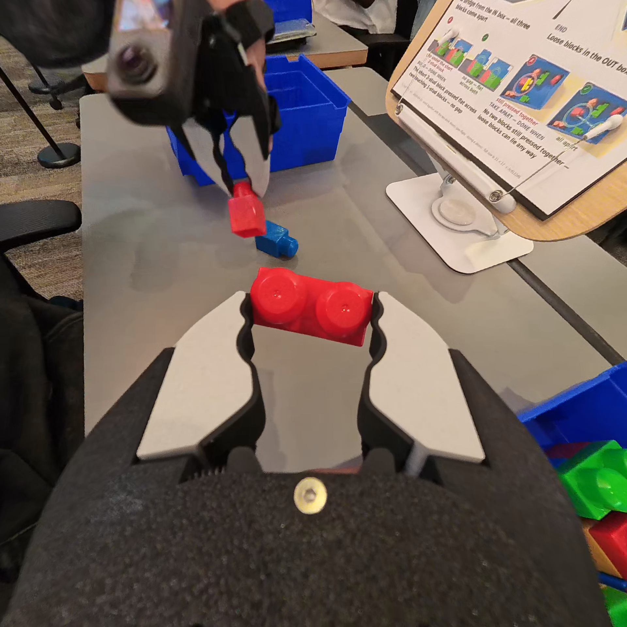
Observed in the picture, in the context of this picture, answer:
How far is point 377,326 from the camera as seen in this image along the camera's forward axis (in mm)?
101

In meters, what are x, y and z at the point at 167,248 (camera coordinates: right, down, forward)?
(-0.214, -0.095, 0.384)

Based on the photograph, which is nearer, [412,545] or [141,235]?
[412,545]

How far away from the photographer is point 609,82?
0.735ft

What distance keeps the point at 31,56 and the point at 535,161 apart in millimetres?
496

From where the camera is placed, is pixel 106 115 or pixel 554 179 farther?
pixel 106 115

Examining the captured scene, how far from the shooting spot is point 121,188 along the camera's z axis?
443 mm

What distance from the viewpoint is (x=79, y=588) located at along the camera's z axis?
3.9cm

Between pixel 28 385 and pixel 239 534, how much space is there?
0.416 meters

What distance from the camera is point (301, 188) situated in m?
0.472

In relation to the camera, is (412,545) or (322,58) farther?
(322,58)

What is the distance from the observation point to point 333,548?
0.043 m

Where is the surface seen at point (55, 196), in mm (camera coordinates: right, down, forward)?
(-1428, -650, 1457)

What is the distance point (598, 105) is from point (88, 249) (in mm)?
592

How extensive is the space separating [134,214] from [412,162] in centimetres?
52.0

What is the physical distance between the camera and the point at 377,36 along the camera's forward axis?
1034 millimetres

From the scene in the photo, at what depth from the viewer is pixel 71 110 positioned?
1.934 meters
